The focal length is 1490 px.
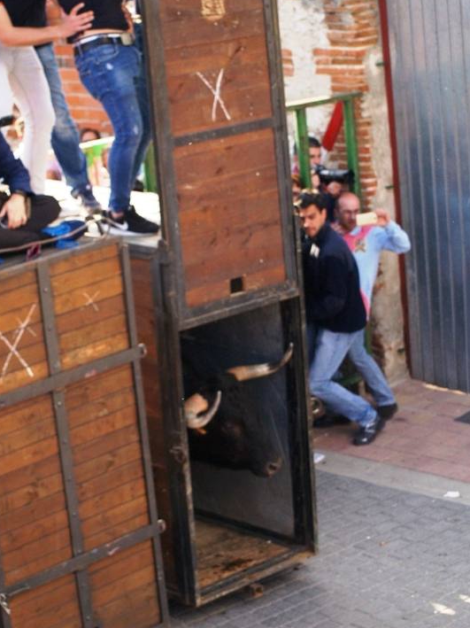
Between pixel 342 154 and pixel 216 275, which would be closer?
pixel 216 275

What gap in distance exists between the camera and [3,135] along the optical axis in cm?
873

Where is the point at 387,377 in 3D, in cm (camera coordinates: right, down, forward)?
(131, 55, 1281)

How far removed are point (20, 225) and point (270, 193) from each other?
1537 millimetres

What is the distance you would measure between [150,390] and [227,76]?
1.89 meters

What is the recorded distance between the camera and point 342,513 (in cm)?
1042

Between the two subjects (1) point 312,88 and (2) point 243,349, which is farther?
(1) point 312,88

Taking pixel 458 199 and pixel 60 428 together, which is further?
pixel 458 199

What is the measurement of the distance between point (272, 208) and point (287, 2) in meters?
4.13

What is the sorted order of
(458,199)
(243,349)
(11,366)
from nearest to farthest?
(11,366)
(243,349)
(458,199)

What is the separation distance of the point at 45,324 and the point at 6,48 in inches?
99.7

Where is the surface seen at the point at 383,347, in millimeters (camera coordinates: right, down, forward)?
(1271, 288, 12762)

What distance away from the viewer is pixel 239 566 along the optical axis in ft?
30.8

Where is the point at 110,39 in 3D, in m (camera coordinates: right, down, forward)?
(-0.78, -1.71, 9.35)

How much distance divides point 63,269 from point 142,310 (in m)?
0.90

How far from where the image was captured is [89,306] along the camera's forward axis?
8113 millimetres

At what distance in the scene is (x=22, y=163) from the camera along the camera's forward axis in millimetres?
9085

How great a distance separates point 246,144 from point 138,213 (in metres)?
1.10

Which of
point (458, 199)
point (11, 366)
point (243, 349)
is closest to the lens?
point (11, 366)

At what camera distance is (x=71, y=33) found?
9.25 m

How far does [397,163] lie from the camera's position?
40.9 feet

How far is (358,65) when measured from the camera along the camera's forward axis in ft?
40.5

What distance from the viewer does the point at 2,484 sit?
7.83 meters
